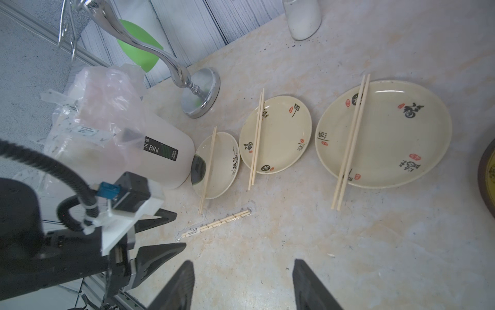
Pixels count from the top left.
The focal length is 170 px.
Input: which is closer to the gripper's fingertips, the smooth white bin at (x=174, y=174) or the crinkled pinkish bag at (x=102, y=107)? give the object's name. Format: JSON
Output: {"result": "crinkled pinkish bag"}
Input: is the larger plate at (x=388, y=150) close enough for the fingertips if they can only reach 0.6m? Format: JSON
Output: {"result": true}
